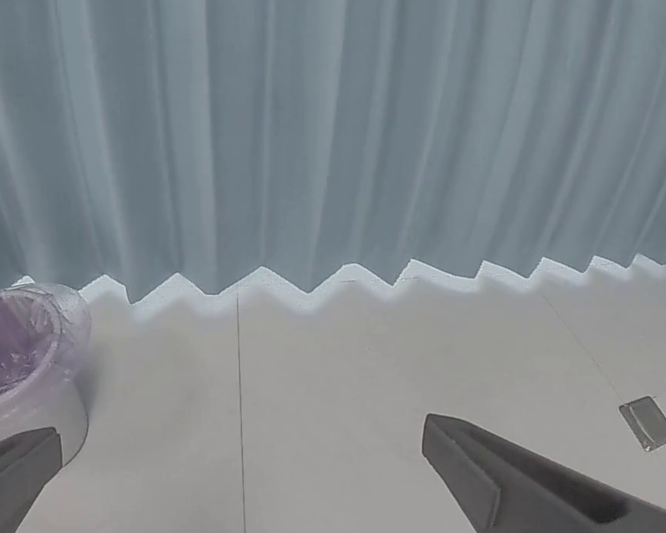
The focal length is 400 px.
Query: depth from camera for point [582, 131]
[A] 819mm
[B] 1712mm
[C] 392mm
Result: [A]
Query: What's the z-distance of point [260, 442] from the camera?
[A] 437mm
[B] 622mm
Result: [B]
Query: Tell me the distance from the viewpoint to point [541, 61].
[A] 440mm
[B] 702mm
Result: [B]
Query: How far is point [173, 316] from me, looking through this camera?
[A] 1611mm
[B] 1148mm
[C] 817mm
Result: [C]
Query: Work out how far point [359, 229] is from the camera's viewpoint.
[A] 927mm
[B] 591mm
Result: [A]
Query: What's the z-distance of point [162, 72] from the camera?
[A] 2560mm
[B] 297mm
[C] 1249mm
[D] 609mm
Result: [D]
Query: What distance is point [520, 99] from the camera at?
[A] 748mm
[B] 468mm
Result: [A]
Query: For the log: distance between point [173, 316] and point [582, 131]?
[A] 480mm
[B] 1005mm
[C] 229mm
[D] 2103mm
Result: [B]
